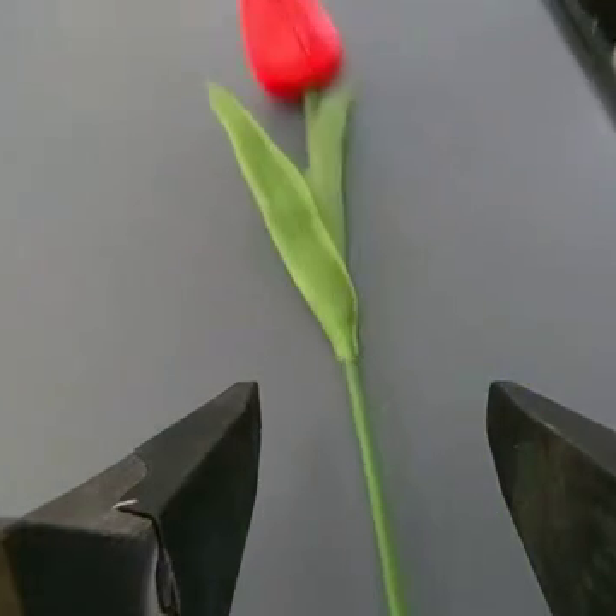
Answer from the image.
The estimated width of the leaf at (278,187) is 17 mm.
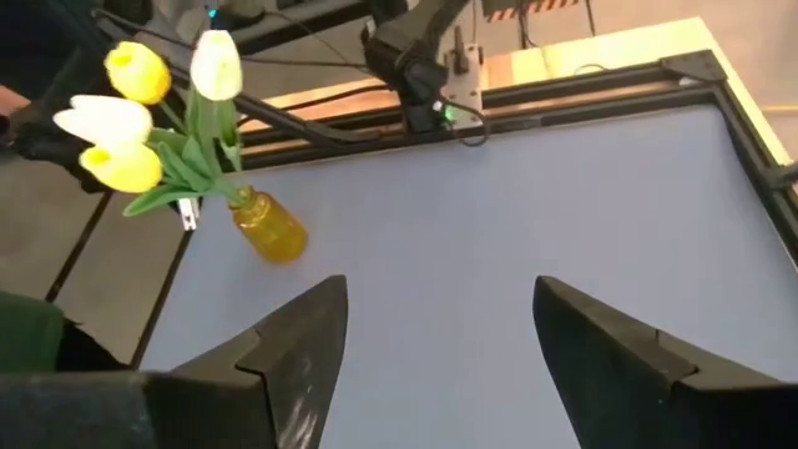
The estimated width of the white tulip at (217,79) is 33 mm.
